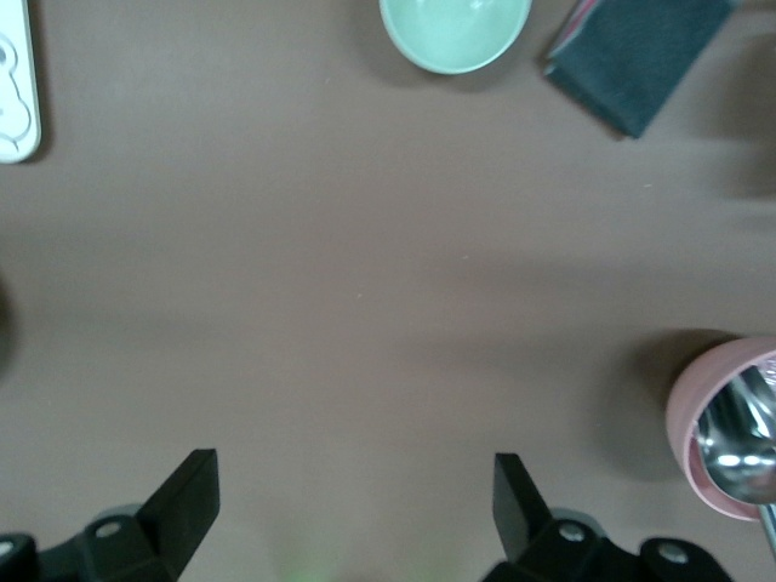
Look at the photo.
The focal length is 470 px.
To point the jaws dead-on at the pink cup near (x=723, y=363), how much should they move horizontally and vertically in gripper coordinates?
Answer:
right: 33.7 cm, then down: 4.2 cm
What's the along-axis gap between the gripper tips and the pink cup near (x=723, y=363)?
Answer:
28.2 cm
